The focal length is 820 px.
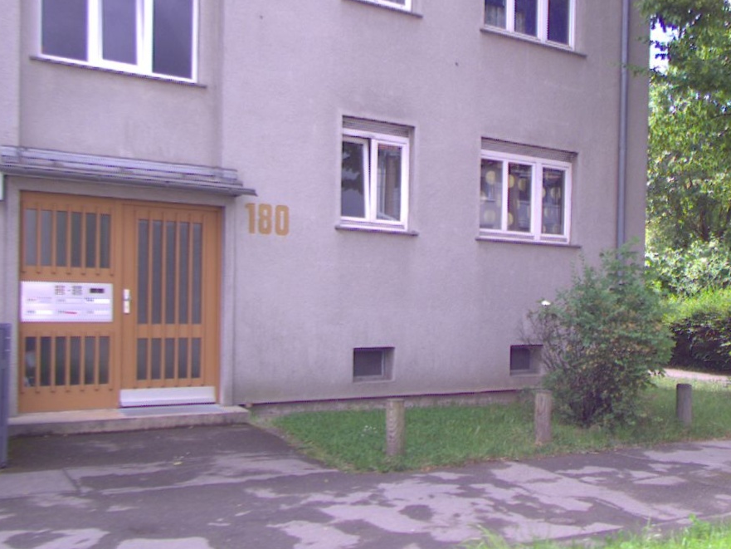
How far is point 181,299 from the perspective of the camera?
10.6m

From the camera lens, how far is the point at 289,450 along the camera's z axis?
23.3ft

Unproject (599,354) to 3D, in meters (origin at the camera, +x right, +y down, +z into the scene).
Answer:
(2.37, 0.77, 8.13)

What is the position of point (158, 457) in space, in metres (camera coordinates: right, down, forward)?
(-1.65, 1.42, 6.75)

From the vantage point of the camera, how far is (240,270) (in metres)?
9.06

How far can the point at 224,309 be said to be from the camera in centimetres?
897

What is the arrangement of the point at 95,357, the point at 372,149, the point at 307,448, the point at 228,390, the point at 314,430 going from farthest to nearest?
the point at 372,149 > the point at 228,390 > the point at 95,357 > the point at 314,430 > the point at 307,448

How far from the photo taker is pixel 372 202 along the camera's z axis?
10011 millimetres

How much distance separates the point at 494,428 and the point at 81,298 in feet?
14.1

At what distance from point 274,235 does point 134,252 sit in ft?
4.86

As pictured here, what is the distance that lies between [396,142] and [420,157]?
873 mm

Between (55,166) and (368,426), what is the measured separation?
369 cm

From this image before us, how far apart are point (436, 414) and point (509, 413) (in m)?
1.04

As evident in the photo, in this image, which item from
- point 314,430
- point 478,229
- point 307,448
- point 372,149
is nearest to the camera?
point 307,448

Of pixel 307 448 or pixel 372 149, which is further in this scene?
pixel 372 149

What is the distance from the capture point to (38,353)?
14.2 meters

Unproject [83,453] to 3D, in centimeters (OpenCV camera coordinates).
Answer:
(-228, 141, 691)

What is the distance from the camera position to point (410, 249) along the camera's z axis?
10078 millimetres

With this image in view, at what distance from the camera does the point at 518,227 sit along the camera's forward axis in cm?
1108

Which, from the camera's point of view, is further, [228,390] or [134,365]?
[134,365]

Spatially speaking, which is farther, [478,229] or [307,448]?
[478,229]

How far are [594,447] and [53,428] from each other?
4.99 meters

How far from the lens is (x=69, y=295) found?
8.51 metres
